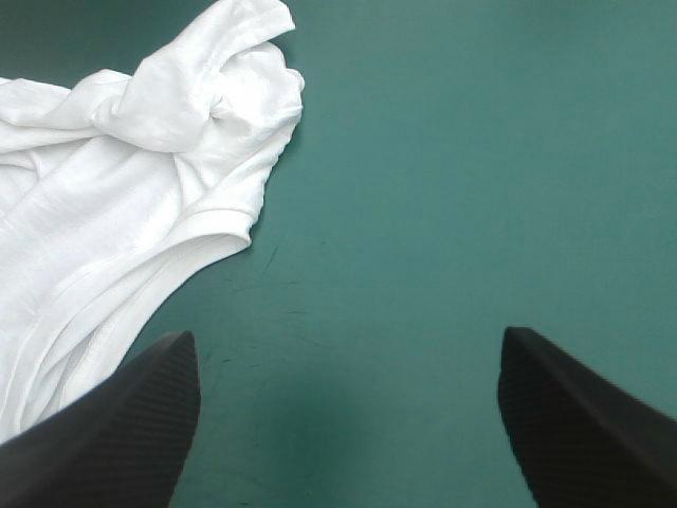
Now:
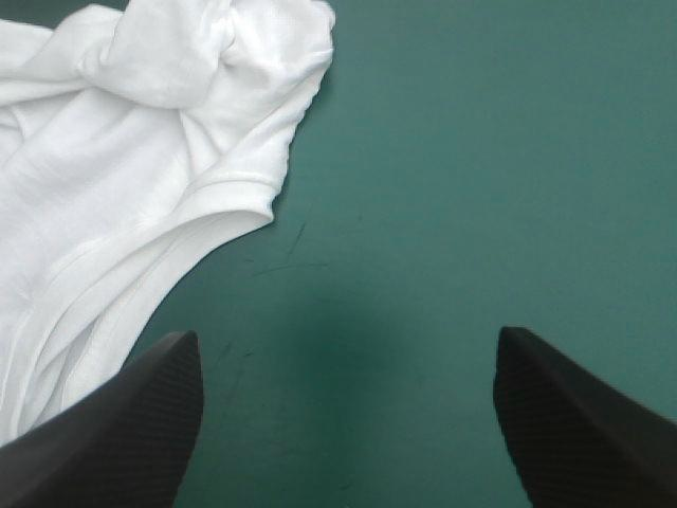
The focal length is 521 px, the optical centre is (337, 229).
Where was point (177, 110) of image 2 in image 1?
[171, 154]
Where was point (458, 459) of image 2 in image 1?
[411, 451]
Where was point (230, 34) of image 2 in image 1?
[218, 94]
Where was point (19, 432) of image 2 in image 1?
[22, 428]
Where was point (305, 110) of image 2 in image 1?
[278, 155]
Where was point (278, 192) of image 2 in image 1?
[255, 220]
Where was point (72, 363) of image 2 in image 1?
[71, 368]
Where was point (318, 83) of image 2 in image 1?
[290, 133]
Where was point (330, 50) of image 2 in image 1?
[300, 107]
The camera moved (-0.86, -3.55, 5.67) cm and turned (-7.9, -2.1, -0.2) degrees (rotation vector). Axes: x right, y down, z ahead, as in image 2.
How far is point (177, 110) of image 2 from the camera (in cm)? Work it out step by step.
Same point in image 1: (171, 154)
Lens distortion: small
With the camera's turn undone = (171, 154) rotated by (7.9, 2.1, 0.2) degrees = (188, 79)
Parallax in y = 79 - 110 = -31 px
Pixels from centre = 79 - 229 = -150 px
Depth = (focal length * move down - pixels from centre * move ahead) / parallax = (521 * (-3.55) - (-150) * 5.67) / (-31) = (-1849.55 - (-850.5)) / (-31) = -999.05 / (-31) = 32.2 cm
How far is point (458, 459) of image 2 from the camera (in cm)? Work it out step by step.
Same point in image 1: (411, 451)
Lens distortion: small
With the camera's turn undone = (411, 451) rotated by (7.9, 2.1, 0.2) degrees = (426, 372)
Parallax in y = 372 - 459 = -87 px
Pixels from centre = 372 - 229 = 143 px
Depth = (focal length * move down - pixels from centre * move ahead) / parallax = (521 * (-3.55) - 143 * 5.67) / (-87) = (-1849.55 - 810.81) / (-87) = -2660.36 / (-87) = 30.6 cm
